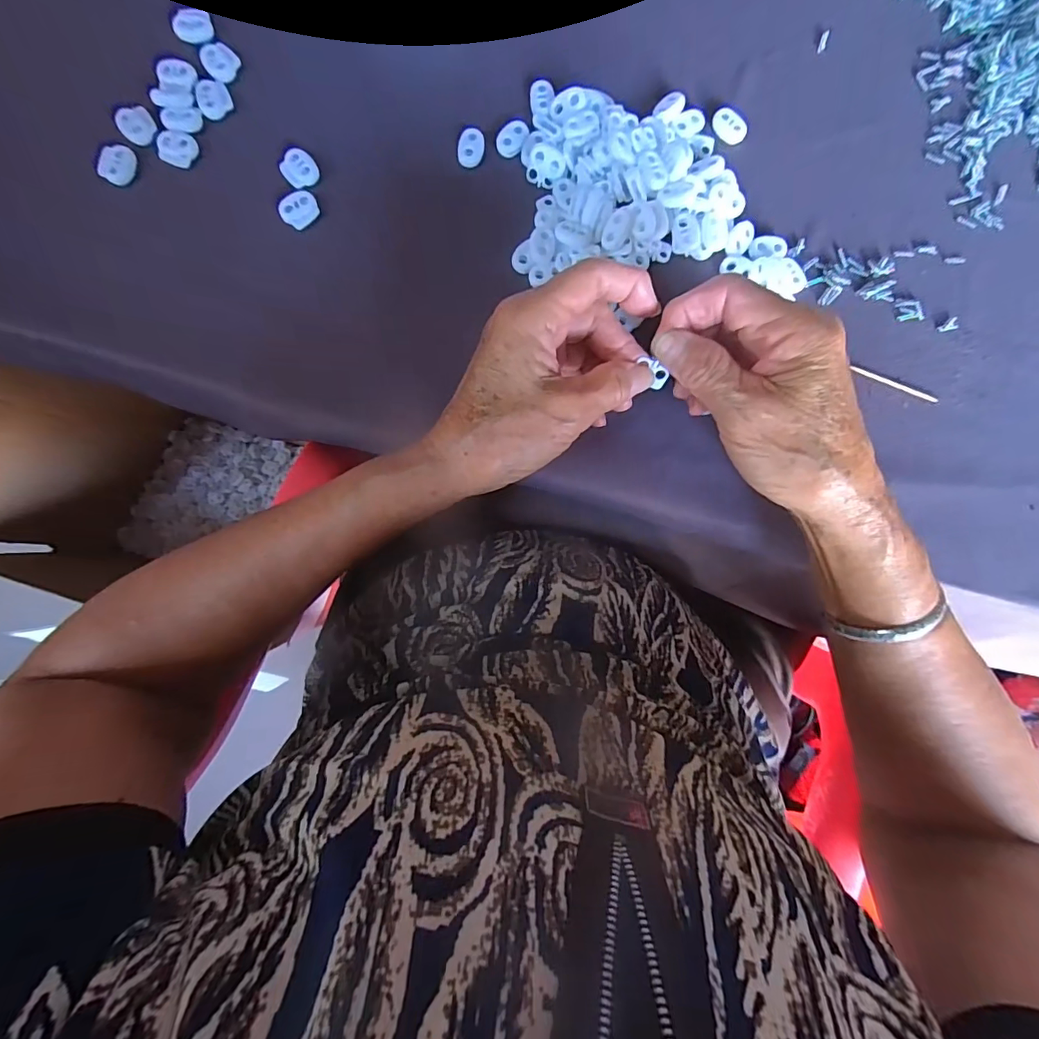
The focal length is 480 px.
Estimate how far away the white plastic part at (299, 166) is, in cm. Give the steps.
Opposite edges: (285, 152), (313, 186)
Real size ≈ 2.7 cm
Size in the image = sqrt((313 - 285)^2 + (186 - 152)^2) = 44 px
Depth = focal length * real size / size in the image = 480 * 2.7 / 44 = 29.5 cm
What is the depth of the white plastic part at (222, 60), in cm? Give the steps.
Opposite edges: (203, 46), (235, 78)
Real size ≈ 2.7 cm
Size in the image = sqrt((235 - 203)^2 + (78 - 46)^2) = 45 px
Depth = focal length * real size / size in the image = 480 * 2.7 / 45 = 28.8 cm
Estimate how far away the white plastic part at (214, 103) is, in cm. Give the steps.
Opposite edges: (214, 80), (214, 122)
Real size ≈ 2.5 cm
Size in the image = 122 - 80 = 42 px
Depth = focal length * real size / size in the image = 480 * 2.5 / 42 = 28.6 cm
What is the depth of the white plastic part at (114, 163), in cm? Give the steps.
Opposite edges: (117, 143), (117, 187)
Real size ≈ 2.6 cm
Size in the image = 187 - 143 = 44 px
Depth = focal length * real size / size in the image = 480 * 2.6 / 44 = 28.4 cm
